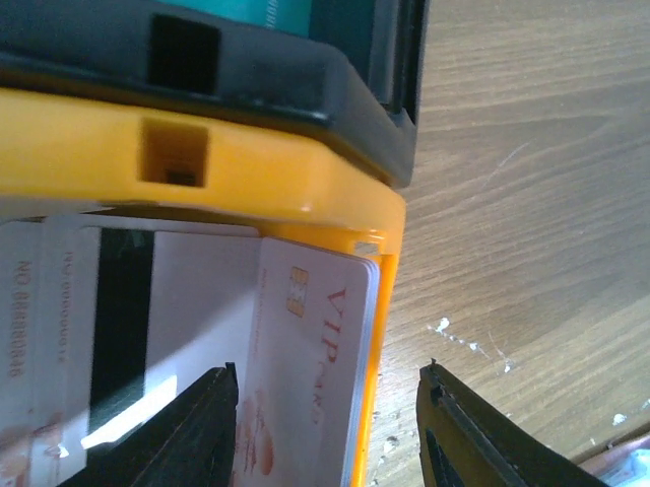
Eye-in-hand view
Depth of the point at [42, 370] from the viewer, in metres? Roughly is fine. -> around 0.09 m
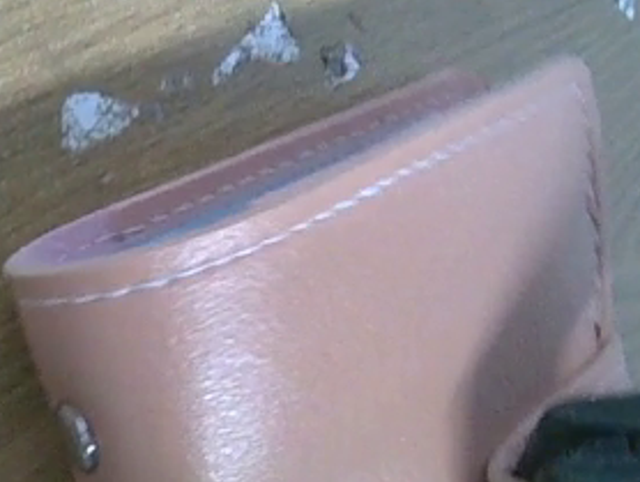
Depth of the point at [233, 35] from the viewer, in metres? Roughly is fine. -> around 0.10 m
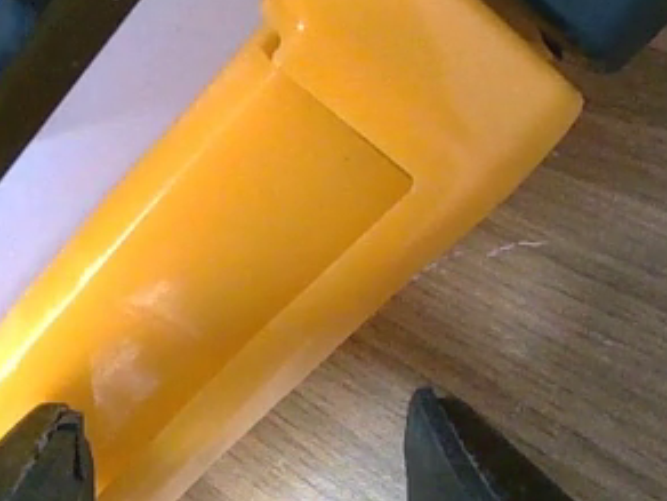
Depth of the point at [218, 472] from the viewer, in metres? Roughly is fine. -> around 0.13 m
